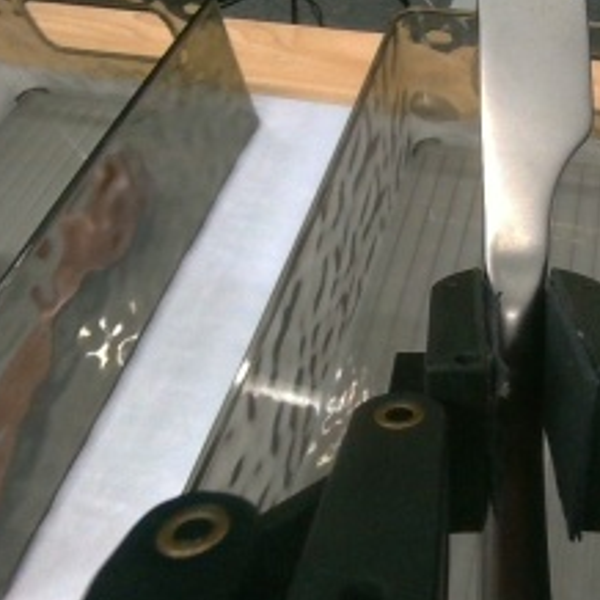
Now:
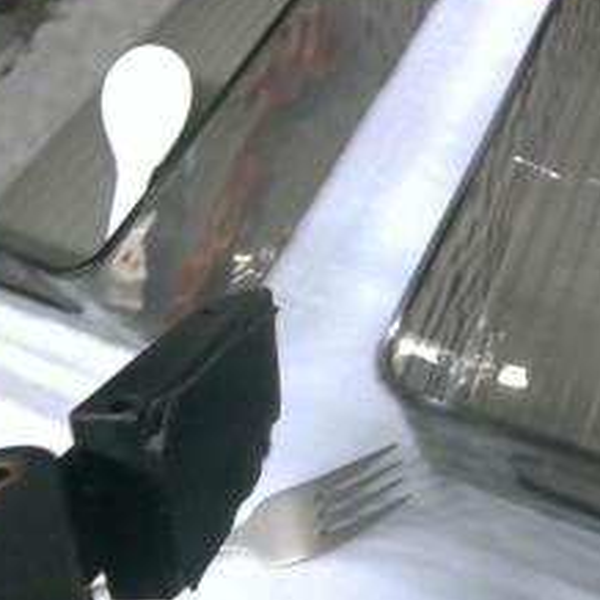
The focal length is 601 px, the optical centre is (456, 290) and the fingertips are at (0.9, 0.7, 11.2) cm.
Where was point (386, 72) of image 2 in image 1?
[194, 234]
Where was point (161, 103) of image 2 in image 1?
out of view
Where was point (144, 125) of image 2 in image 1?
out of view
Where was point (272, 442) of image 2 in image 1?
out of view
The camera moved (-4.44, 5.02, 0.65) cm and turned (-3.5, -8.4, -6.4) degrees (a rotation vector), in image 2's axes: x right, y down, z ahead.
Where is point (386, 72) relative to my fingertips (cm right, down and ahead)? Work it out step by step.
Same point in image 1: (194, 234)
Lens distortion: small
Without the rotation = (194, 234) rotated by (3.5, 8.4, 6.4) degrees = (301, 177)
Parallax in y = 177 − 72 = 105 px
Pixels from centre = 177 − 290 = -113 px
Depth = (focal length × move down − pixels from centre × move ahead) ÷ parallax = (601 × 5.02 − (-113) × 0.65) ÷ 105 = (3017.02 − (-73.45)) ÷ 105 = 3090.47 ÷ 105 = 29.4 cm
Right of the camera = (x − centre x) × depth ÷ focal length = (386 − 456) × 29.4 ÷ 601 = -3.4 cm
Down from the camera = (y − centre y) × depth ÷ focal length = (72 − 290) × 29.4 ÷ 601 = -10.7 cm
Offset = (right, down, depth) − fingertips = (-3.4, -10.7, 29.4) − (0.9, 0.7, 11.2) = (-4.3, -11.4, 18.2) cm
Is that point where the fingertips would close? no
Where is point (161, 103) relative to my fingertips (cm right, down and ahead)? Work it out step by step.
Same point in image 1: out of view, so can't triangulate
Depth by eye ≈ 27.3 cm
Right of the camera = (x − centre x) × depth ÷ focal length = (161 − 456) × 27.3 ÷ 601 = -13.4 cm
Down from the camera = (y − centre y) × depth ÷ focal length = (103 − 290) × 27.3 ÷ 601 = -8.5 cm
Offset = (right, down, depth) − fingertips = (-13.4, -8.5, 27.3) − (0.9, 0.7, 11.2) = (-14.3, -9.2, 16.1) cm
Is that point where the fingertips would close? no
